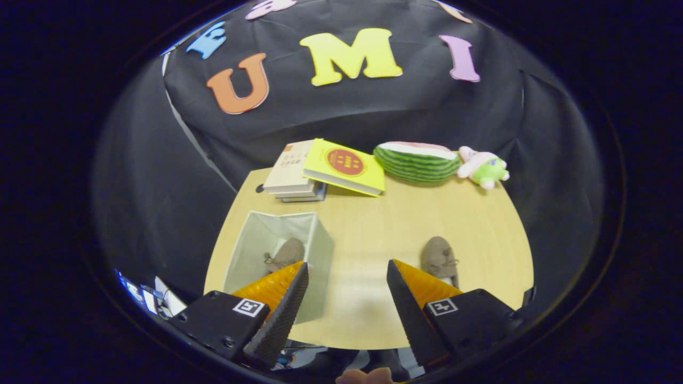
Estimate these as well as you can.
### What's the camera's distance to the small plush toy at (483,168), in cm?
I'd estimate 44.8 centimetres.

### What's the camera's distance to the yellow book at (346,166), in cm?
I'd estimate 54.5 centimetres.

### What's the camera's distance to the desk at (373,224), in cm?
I'd estimate 49.8 centimetres.

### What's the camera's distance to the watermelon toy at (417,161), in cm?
I'd estimate 47.8 centimetres.

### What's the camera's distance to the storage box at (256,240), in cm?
I'd estimate 39.3 centimetres.

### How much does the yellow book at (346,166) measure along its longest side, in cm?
Somewhere around 26.4 centimetres.

